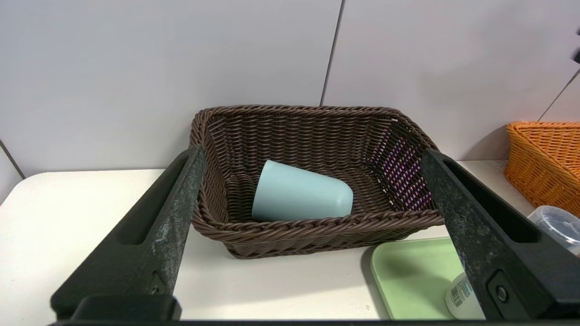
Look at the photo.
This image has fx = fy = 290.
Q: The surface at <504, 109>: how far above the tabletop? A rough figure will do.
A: Its height is 11 cm.
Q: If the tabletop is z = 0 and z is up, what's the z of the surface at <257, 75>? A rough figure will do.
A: It's 15 cm up.
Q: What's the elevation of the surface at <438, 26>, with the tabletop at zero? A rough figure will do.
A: Its height is 22 cm.
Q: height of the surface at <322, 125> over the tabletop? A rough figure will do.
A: Its height is 9 cm.
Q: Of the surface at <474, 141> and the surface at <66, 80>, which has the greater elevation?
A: The surface at <66, 80> is higher.
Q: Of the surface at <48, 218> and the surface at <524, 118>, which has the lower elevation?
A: It's the surface at <48, 218>.
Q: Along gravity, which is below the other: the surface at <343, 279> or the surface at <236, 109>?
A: The surface at <343, 279> is lower.
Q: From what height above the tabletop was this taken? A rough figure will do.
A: The camera is at 30 cm.
